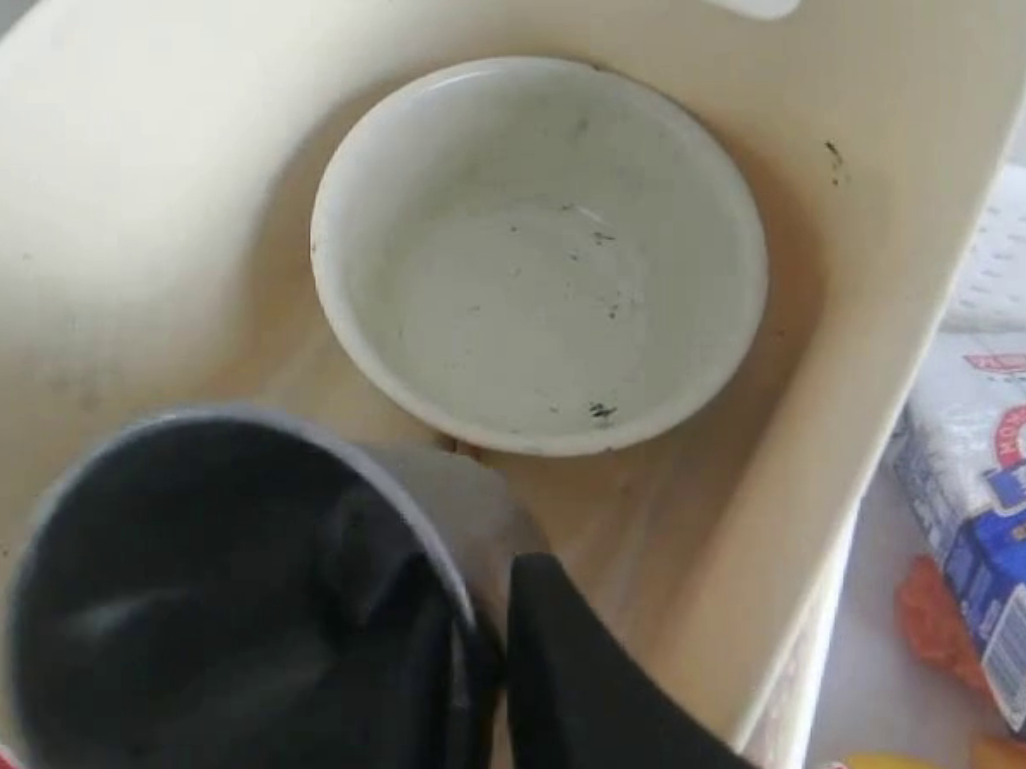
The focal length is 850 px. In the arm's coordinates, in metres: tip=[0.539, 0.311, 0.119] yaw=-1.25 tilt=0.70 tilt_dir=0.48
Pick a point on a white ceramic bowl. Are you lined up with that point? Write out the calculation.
White ceramic bowl: pixel (540, 250)
Spot straight below the gripper: (486, 618)
Error right in the image ≈ 0.004 m
Error up in the image ≈ 0.129 m
Image right, in the arm's axes = (cos(yaw), sin(yaw)) = (cos(-1.25), sin(-1.25)) = (0.315, -0.949)
Image up, in the arm's axes = (-sin(yaw), cos(yaw)) = (0.949, 0.315)
Move = error right × image right + error up × image up = 0.004 × (0.315, -0.949) + 0.129 × (0.949, 0.315) = (0.124, 0.037) m
Target = tip + move = (0.539, 0.311) + (0.124, 0.037) = (0.663, 0.348) m
Length of the move = √(0.124² + 0.037²) = 0.129 m
Lined up (within 0.02 m)? 0.129 ≥ 0.02, so no
